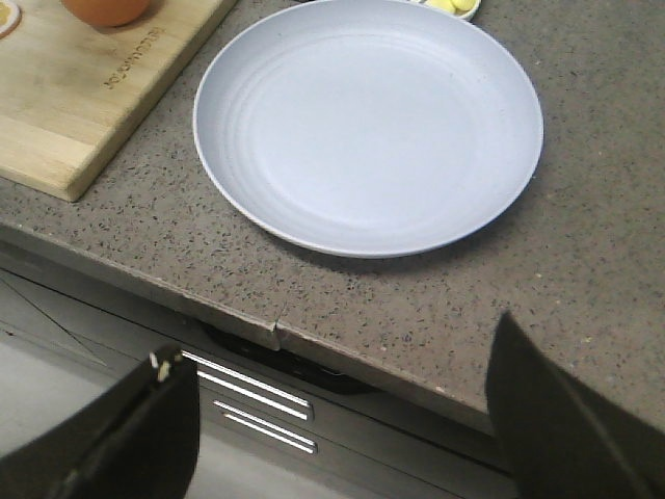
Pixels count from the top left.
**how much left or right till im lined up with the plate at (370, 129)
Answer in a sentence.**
The side-to-side move that centers the gripper on the plate is 24 millimetres right.

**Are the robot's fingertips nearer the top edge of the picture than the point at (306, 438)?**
Yes.

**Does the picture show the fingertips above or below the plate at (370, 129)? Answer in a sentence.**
The fingertips appear below the plate at (370, 129) in the picture.

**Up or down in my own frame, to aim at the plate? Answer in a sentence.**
In the wrist camera image, pointing straight at the plate requires the gripper to move up.

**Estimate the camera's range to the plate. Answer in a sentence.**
In this image, the depth of the plate is roughly 362 millimetres.

